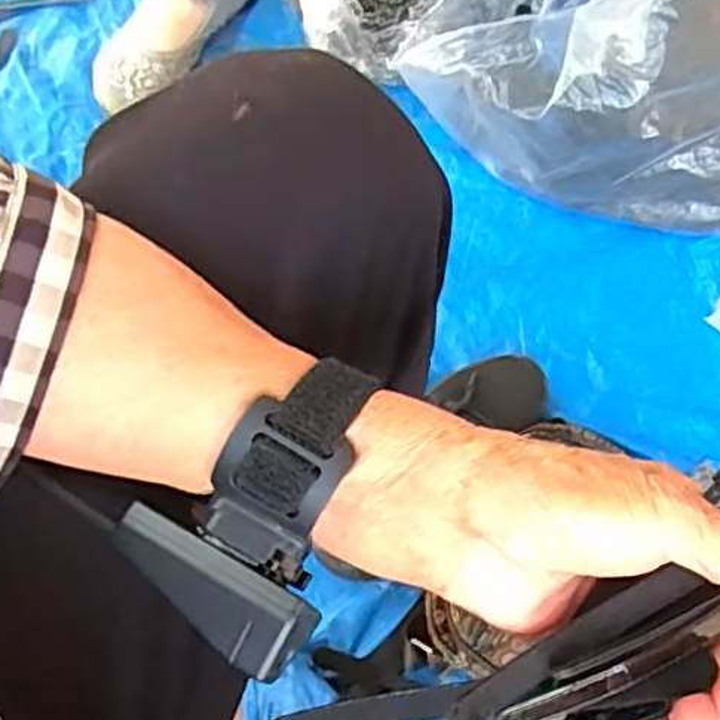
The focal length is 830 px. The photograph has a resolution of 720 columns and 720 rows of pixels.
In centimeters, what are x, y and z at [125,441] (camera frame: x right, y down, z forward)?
(-7.1, 2.6, 26.2)

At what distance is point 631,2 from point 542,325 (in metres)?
0.275

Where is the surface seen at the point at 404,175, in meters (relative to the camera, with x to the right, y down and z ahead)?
(0.019, -0.072, 0.338)

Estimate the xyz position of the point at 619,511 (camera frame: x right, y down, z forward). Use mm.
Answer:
(77, 45, 234)

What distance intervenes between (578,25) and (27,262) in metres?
0.572

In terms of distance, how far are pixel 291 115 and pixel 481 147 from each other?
21.14 inches

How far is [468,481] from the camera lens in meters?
0.243

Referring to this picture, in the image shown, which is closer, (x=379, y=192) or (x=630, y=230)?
(x=379, y=192)

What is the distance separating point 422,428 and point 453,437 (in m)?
0.010

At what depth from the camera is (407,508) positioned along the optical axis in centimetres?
25.1

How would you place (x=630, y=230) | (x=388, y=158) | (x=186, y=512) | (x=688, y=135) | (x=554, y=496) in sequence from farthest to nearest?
1. (x=630, y=230)
2. (x=688, y=135)
3. (x=388, y=158)
4. (x=186, y=512)
5. (x=554, y=496)

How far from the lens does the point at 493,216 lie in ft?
2.671

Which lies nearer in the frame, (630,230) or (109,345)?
(109,345)

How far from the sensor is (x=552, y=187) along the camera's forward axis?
0.783 m

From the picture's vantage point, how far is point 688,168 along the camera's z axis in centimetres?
73.1

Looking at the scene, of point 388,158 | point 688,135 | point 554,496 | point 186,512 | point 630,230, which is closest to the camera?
point 554,496

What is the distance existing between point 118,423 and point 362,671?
18.17 inches

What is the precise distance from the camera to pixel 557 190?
2.575 feet

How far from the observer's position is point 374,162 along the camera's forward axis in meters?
0.331

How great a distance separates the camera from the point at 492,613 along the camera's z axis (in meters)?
0.253

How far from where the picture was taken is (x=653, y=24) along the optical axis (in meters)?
0.669

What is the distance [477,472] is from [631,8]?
56.9 cm

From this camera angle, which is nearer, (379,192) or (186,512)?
(186,512)
